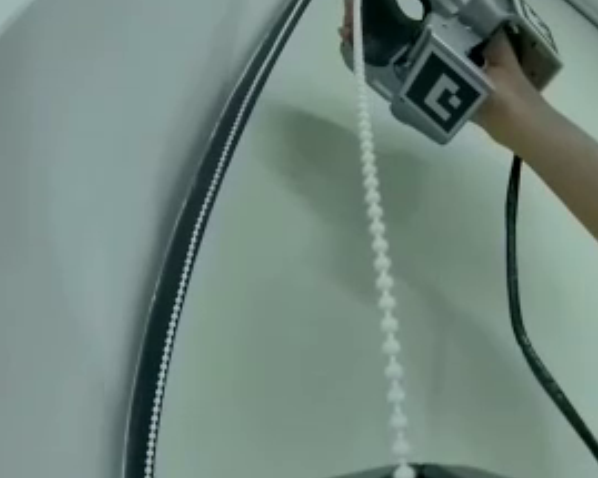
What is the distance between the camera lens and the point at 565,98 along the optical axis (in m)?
0.504

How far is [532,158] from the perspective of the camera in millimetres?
216

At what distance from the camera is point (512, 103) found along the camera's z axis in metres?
0.211

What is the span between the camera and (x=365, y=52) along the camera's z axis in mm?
251

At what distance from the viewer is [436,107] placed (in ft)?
0.719

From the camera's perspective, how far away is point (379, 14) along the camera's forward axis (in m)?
0.263

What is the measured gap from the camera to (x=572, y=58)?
1.963ft

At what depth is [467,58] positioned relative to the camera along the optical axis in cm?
18.7

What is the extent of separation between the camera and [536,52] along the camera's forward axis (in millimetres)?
213
